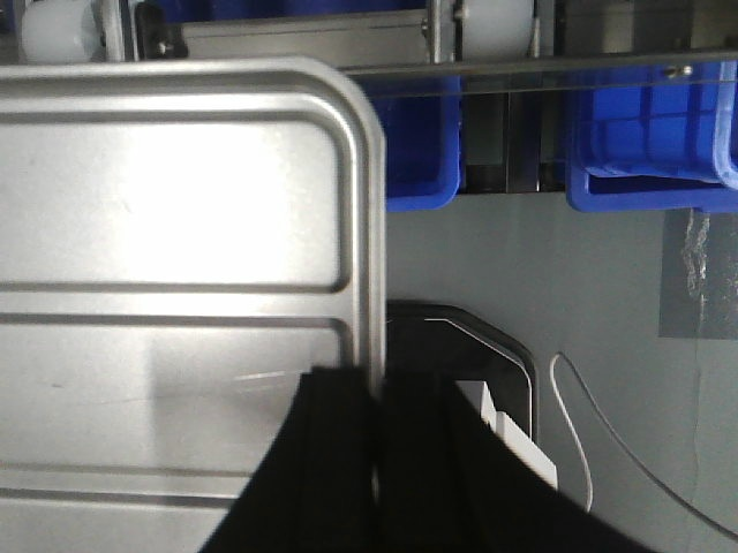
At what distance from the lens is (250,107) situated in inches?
5.10

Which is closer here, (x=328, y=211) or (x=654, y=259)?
(x=328, y=211)

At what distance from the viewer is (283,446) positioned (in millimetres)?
93

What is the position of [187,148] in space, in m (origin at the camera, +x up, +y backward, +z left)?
(0.026, -0.135, 0.043)

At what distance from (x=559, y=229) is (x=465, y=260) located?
165 millimetres

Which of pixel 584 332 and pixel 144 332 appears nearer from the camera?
pixel 144 332

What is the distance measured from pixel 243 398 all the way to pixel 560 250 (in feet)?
2.868

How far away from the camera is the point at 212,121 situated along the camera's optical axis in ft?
0.434

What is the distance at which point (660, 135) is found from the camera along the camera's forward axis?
45.4cm

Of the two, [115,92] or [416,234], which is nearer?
[115,92]

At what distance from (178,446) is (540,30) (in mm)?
180

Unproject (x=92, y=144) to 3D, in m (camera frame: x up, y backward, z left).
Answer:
(0.027, -0.137, 0.066)

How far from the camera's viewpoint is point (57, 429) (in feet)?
0.505

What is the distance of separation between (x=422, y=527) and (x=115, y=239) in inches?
4.12

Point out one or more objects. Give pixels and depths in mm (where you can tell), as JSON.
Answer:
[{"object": "cable", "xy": [581, 451]}, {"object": "tray", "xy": [174, 207], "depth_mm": 139}]

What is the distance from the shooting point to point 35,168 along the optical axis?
140mm

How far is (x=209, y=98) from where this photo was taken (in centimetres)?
13.0

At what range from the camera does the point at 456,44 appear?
20.9 centimetres
